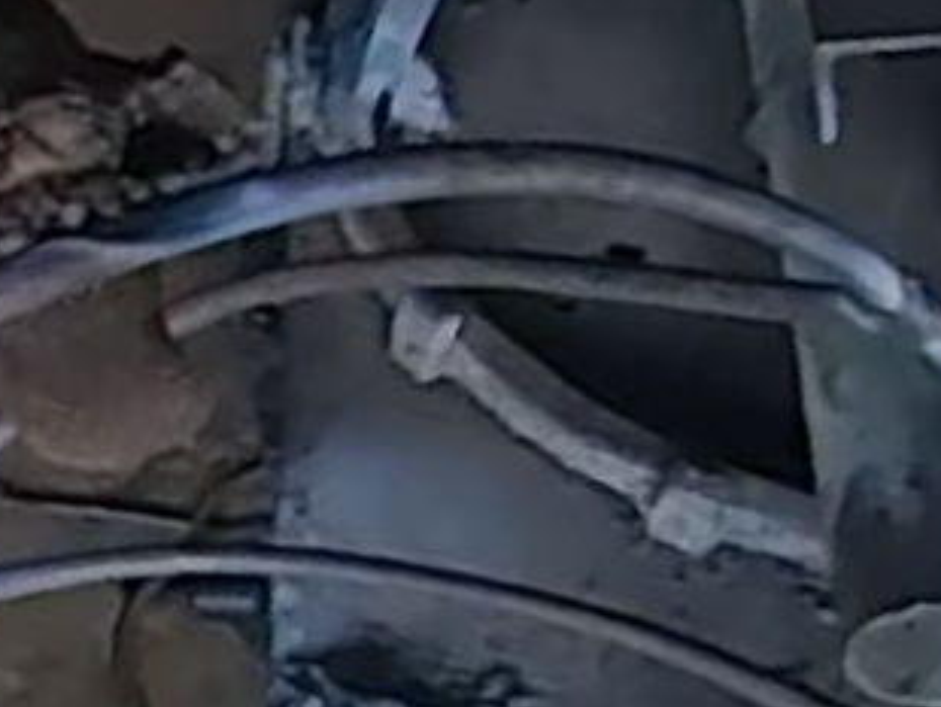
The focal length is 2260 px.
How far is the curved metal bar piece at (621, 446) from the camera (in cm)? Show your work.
Edge pixels: (386, 325), (828, 571)
Actual size: about 9.3 cm
Apparent size = sqrt((828 - 386)^2 + (571 - 325)^2) = 506 px
Depth = focal length * actual size / apparent size = 2260 * 9.3 / 506 = 41.5 cm
